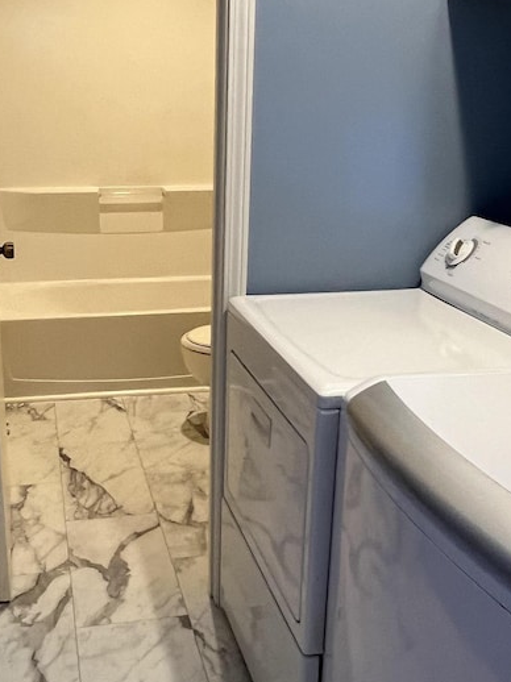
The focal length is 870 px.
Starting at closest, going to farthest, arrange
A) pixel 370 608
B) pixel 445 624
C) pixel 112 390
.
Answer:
1. pixel 445 624
2. pixel 370 608
3. pixel 112 390

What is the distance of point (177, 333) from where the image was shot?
3823 mm

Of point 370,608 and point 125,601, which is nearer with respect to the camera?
point 370,608

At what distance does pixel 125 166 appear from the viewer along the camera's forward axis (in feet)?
14.1

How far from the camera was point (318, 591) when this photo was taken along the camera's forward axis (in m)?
1.55

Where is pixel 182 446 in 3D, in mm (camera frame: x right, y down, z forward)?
(-282, 410, 3335)

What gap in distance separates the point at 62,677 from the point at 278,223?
1.20 m

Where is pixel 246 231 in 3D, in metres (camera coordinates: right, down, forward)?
(-0.02, -0.26, 2.06)

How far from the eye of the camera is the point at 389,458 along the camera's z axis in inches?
45.9

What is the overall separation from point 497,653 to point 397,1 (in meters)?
1.56

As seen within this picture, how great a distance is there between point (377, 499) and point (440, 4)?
132cm

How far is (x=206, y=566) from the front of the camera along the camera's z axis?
2536mm

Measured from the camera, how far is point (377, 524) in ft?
4.02

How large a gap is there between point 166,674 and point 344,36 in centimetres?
156

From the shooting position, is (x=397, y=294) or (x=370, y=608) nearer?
(x=370, y=608)

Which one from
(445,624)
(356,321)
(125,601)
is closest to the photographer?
(445,624)

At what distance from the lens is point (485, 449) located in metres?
1.13

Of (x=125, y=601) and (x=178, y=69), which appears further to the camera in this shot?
(x=178, y=69)

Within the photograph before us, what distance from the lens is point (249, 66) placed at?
77.2 inches

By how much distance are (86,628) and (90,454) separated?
1080mm

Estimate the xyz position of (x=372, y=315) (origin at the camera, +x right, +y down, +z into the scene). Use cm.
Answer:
(26, -6, 195)

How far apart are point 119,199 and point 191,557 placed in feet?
7.23

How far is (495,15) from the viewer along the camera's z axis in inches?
82.0
